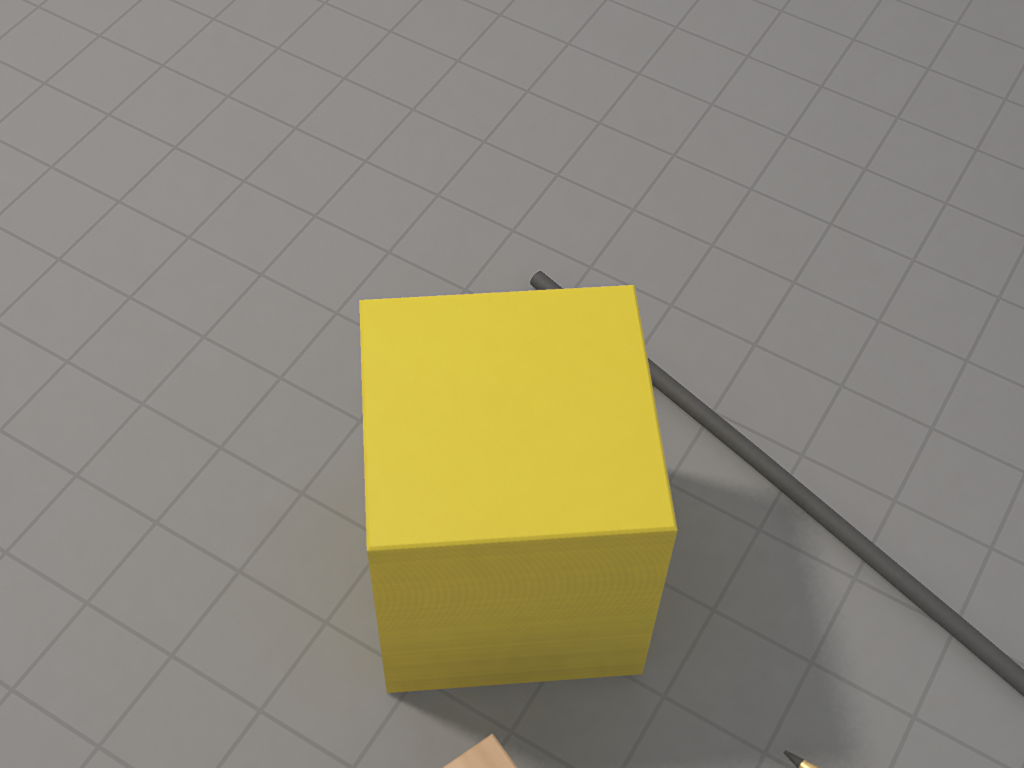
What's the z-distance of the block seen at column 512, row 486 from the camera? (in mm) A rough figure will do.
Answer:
approximately 255mm
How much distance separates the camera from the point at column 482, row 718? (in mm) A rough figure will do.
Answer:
approximately 299mm
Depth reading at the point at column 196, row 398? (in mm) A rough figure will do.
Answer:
approximately 345mm
